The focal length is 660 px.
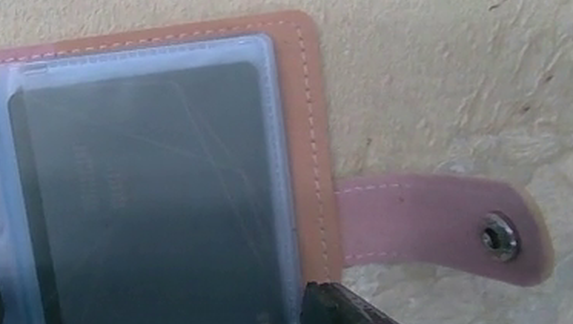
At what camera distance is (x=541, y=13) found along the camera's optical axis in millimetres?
171

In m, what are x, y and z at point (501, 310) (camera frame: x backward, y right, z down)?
(-0.179, 0.054, 0.038)

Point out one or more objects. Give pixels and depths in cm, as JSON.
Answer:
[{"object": "black card", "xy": [152, 244], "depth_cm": 15.2}, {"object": "snap strap", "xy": [443, 229], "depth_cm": 17.2}]

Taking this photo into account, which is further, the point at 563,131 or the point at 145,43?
the point at 563,131

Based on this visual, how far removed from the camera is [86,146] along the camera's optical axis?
0.482 feet

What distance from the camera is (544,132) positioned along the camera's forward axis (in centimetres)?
17.5

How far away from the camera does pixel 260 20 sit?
155mm

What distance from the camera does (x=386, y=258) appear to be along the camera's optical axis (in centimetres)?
17.0

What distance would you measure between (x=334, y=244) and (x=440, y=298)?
0.104ft

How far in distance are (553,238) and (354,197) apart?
5.4 centimetres

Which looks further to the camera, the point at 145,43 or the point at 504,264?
the point at 504,264

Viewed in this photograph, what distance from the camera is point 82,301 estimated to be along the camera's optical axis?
15.0 centimetres

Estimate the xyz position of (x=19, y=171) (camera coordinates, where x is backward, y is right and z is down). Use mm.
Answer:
(-143, -61, 2)

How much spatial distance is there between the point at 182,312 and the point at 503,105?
93 mm

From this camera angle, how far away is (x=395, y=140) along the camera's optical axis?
16.6 cm

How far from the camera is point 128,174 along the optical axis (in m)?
0.150
